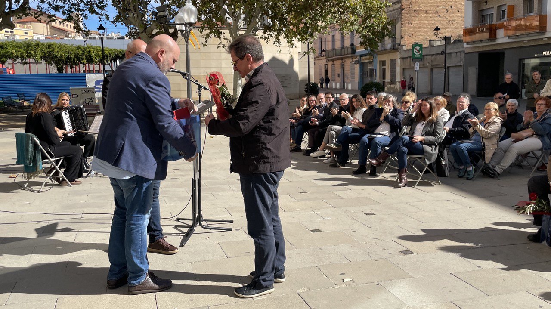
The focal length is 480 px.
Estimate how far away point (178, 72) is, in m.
4.84
